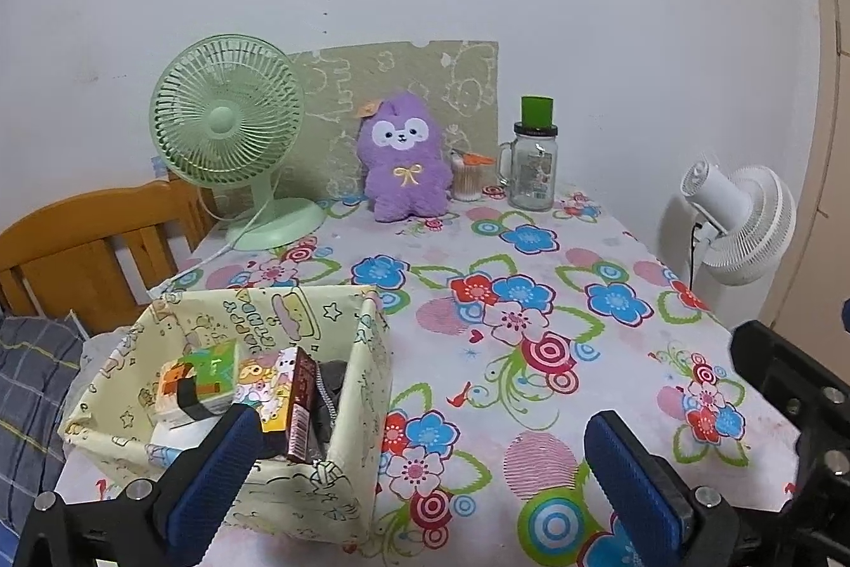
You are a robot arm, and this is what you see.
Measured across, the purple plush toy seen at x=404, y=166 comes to 12.7cm.
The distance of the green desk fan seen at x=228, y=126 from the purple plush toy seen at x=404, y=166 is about 27.3cm.
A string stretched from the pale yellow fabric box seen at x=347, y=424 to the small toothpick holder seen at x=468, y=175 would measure 54.3cm.
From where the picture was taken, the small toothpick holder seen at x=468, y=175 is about 64.0cm away.
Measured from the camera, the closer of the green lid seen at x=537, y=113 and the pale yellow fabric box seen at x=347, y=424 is the pale yellow fabric box.
